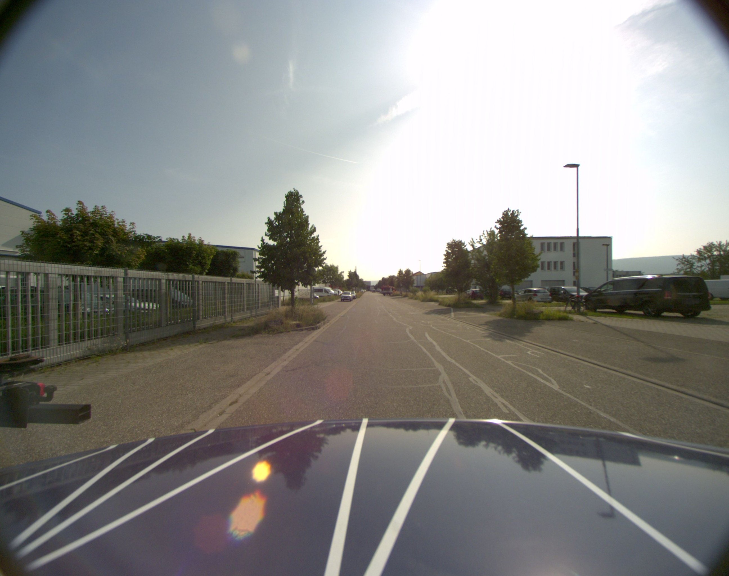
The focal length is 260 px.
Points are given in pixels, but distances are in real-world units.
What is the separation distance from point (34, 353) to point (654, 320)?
800 inches

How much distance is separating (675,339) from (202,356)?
43.4 ft

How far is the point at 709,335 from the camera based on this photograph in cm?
786

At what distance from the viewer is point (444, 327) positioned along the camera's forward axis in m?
11.2

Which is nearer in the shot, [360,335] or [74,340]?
[74,340]

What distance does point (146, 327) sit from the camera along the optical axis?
7.35 meters

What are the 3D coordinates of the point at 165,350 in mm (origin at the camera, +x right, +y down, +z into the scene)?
(-5511, 1631, 7039)

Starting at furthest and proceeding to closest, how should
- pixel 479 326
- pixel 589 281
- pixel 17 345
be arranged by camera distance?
pixel 589 281, pixel 479 326, pixel 17 345

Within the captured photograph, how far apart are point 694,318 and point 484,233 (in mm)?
14987

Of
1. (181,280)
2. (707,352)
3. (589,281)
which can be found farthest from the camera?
(589,281)

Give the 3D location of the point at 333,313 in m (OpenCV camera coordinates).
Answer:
(-2.35, 1.68, 18.76)

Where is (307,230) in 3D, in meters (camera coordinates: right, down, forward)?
(-2.57, -2.64, 11.23)

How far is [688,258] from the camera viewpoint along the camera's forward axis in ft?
155

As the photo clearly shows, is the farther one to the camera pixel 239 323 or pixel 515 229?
pixel 515 229

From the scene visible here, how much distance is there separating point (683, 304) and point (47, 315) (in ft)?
67.9

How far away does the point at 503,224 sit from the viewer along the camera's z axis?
14074 mm

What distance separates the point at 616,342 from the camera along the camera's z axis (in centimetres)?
736

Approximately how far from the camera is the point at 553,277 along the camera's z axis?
41.3 metres

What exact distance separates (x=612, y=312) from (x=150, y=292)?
2271 cm

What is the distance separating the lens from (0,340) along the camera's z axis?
17.2 ft

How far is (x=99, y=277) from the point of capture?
601 cm

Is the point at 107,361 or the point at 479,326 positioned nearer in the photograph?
the point at 107,361

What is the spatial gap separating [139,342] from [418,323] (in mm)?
10608
